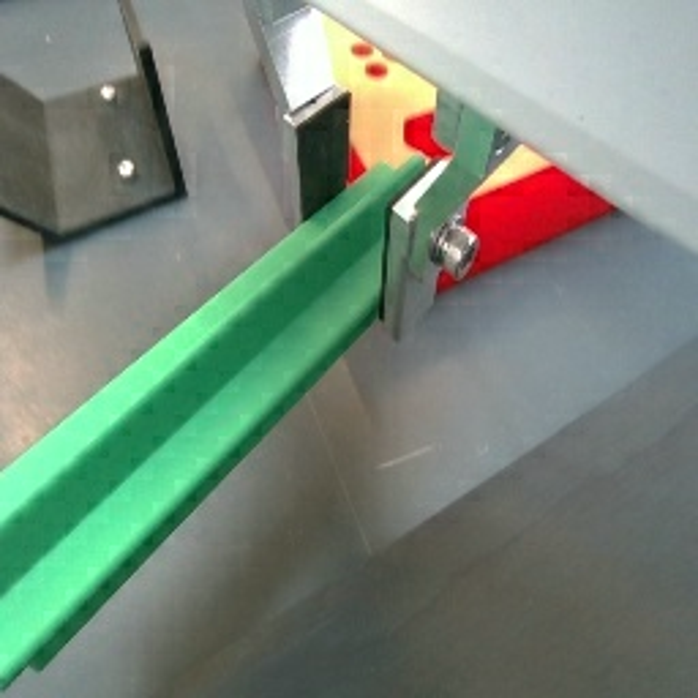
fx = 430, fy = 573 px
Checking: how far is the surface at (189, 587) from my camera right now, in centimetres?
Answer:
17.2 cm
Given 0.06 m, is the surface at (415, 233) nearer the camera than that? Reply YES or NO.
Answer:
NO
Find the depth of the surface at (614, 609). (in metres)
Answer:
0.111 m
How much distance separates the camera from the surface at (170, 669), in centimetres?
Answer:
15.9 cm
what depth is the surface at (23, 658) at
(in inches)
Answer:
3.6 in
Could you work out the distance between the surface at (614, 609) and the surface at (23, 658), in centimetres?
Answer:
14.3 cm
